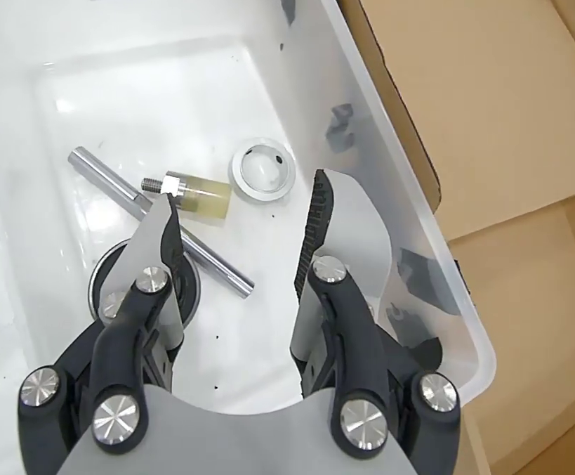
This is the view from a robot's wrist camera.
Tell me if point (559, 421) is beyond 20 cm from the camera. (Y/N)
Y
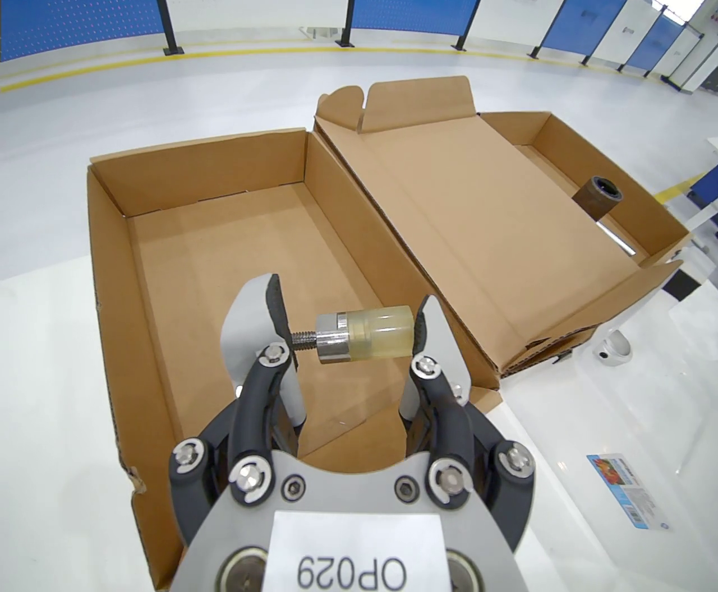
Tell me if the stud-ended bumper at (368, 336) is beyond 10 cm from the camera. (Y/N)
Y
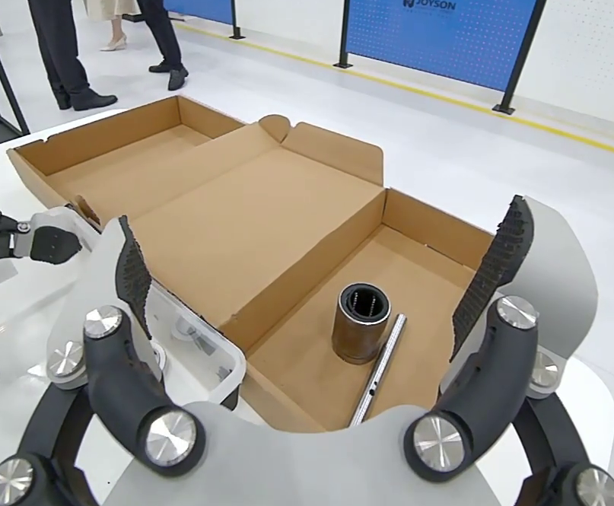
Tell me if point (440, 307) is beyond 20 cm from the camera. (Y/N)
Y
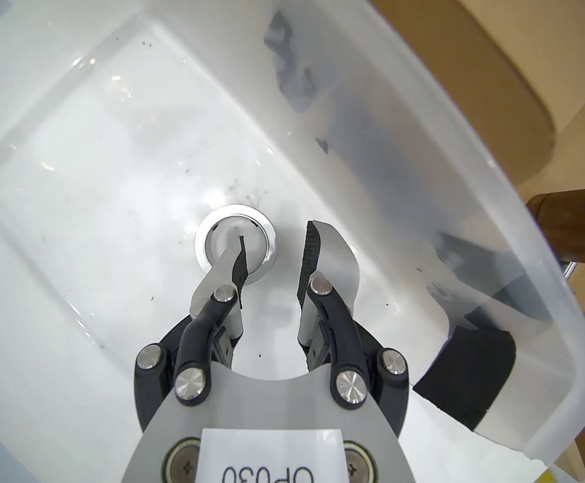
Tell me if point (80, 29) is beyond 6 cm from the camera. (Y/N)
Y
